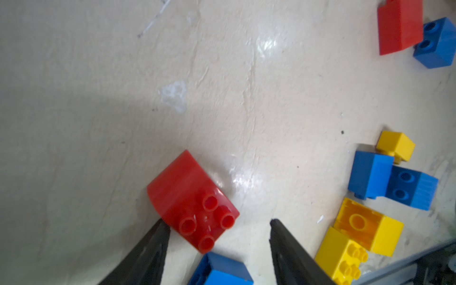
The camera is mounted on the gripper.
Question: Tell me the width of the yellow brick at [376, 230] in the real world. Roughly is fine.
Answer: 3 cm

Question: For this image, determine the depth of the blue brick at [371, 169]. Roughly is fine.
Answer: 15 cm

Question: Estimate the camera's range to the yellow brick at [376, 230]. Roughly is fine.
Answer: 14 cm

